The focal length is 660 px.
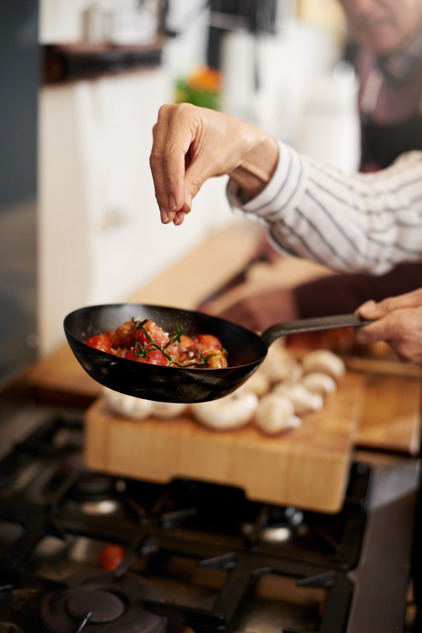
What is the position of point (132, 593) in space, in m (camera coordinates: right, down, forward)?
(-0.08, 0.29, 0.68)

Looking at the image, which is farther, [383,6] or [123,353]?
[383,6]

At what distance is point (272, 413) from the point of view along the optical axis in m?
0.87

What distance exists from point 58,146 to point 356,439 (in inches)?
28.3

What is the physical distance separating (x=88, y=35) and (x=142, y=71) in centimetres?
28

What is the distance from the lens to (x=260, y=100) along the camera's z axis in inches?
88.9

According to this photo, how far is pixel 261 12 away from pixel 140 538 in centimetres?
181

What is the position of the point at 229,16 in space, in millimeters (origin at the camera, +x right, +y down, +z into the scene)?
(60, -957, 2096)

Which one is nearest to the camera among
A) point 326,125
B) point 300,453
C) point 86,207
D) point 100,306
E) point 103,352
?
point 103,352

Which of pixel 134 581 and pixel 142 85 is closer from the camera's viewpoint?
pixel 134 581

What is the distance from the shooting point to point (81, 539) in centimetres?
78

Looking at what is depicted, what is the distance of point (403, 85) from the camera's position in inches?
67.9

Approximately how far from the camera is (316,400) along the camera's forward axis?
37.7 inches

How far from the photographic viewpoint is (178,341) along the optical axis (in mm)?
628

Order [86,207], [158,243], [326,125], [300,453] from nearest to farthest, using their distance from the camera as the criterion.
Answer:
[300,453] < [86,207] < [158,243] < [326,125]

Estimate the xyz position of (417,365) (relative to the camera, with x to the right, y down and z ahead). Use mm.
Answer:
(236, 56, 751)

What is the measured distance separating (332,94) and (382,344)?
1.27 m

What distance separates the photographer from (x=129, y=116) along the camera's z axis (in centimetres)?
145

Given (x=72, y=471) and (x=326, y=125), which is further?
(x=326, y=125)

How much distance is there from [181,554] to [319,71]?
9.98 ft

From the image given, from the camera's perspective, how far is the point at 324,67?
3420 mm

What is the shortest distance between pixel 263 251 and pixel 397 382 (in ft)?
1.95

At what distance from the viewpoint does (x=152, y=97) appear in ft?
5.10
